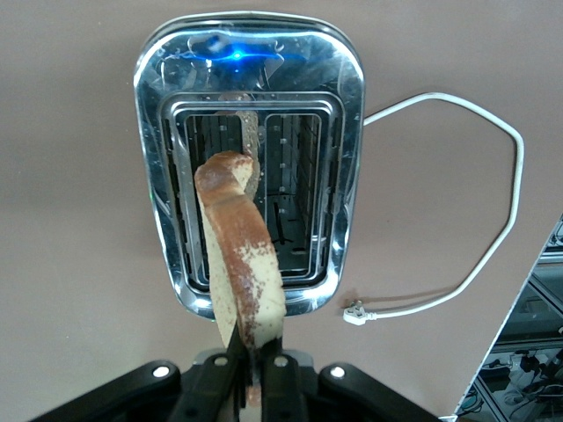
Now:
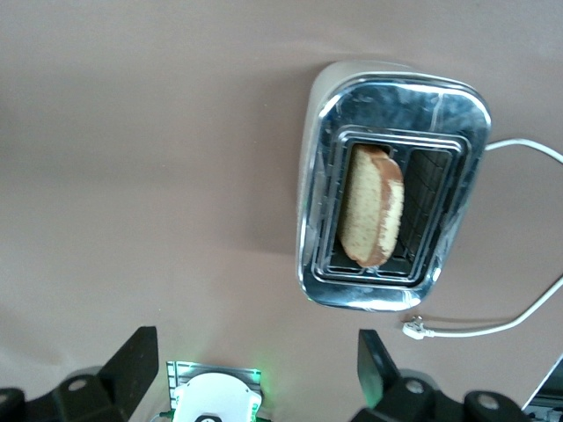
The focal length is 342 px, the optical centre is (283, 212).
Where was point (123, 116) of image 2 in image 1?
out of view
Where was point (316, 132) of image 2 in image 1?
[136, 108]
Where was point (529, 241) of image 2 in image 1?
[459, 205]
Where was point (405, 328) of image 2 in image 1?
[346, 314]
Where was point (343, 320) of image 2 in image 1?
hidden
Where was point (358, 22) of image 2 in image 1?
out of view
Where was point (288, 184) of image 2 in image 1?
hidden
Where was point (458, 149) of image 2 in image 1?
[328, 109]
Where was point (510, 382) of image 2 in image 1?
[462, 349]
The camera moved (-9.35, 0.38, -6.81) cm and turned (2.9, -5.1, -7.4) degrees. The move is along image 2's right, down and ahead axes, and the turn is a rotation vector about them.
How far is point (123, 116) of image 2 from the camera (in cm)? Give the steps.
Same point in image 1: out of view, so can't triangulate
Estimated depth ≈ 46.6 cm
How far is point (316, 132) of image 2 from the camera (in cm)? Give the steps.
Same point in image 1: (136, 108)
Lens distortion: small
Without the rotation = (136, 108) rotated by (-2.9, 5.1, 7.4) degrees = (185, 114)
Parallax in x = 185 - 316 = -131 px
Pixels from centre = 185 - 283 = -98 px
Depth = (focal length × move right - pixels from centre × move ahead) / parallax = (342 × (-9.35) - (-98) × (-6.81)) / (-131) = (-3197.7 - 667.38) / (-131) = -3865.08 / (-131) = 29.5 cm
